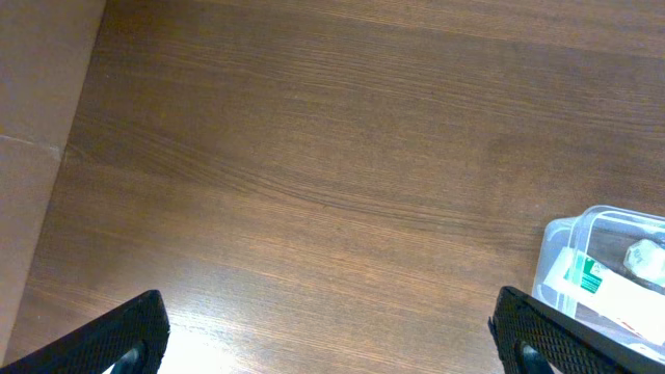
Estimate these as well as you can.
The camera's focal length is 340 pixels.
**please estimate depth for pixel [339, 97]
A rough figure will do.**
Roughly 0.47 m from the viewpoint.

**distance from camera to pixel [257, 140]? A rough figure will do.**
Maybe 0.48 m.

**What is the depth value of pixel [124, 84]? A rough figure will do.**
I'd estimate 0.52 m.

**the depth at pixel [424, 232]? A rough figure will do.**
Roughly 0.44 m from the viewpoint.

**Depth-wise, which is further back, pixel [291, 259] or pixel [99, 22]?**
pixel [99, 22]

